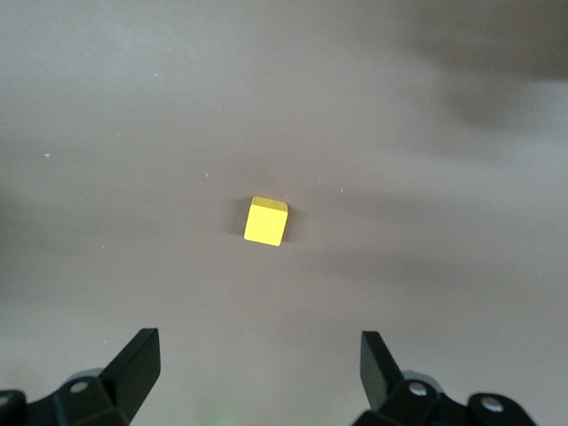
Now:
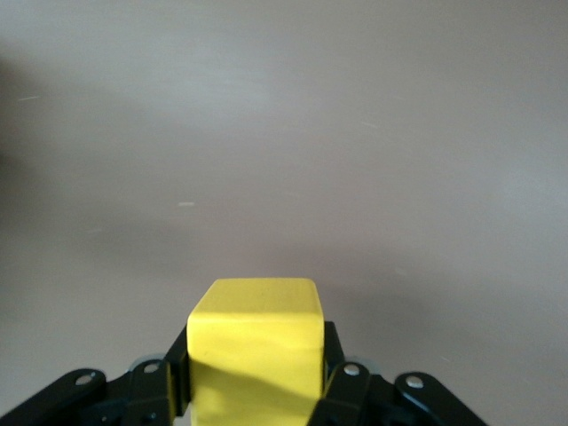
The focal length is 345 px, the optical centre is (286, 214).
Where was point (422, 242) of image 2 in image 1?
[216, 155]
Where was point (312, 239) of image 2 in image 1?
[142, 166]
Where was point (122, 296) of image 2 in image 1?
[26, 231]
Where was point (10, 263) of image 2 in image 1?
out of view
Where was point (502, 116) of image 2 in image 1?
[246, 55]
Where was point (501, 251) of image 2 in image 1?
[271, 151]
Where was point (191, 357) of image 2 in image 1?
moved
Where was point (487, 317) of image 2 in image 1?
[274, 198]
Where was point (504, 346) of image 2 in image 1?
[290, 216]
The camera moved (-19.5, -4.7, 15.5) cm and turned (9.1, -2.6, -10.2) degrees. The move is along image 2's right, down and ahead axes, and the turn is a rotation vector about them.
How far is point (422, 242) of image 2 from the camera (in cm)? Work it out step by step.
In image 1: (216, 155)
Lens distortion: small
Without the rotation = (216, 155) rotated by (-9.1, 2.6, 10.2) degrees = (240, 201)
Shift in x = 240 - 422 = -182 px
Pixels from centre = 240 - 286 = -46 px
Depth = (focal length * move right - pixels from centre * move ahead) / shift = (345 * (-19.5) - (-46) * 15.5) / (-182) = (-6727.5 - (-713)) / (-182) = -6014.5 / (-182) = 33.0 cm
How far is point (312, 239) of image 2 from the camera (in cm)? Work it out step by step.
In image 1: (142, 166)
Lens distortion: small
Without the rotation = (142, 166) rotated by (-9.1, 2.6, 10.2) degrees = (168, 199)
Shift in x = 168 - 312 = -144 px
Pixels from centre = 168 - 286 = -118 px
Depth = (focal length * move right - pixels from centre * move ahead) / shift = (345 * (-19.5) - (-118) * 15.5) / (-144) = (-6727.5 - (-1829)) / (-144) = -4898.5 / (-144) = 34.0 cm
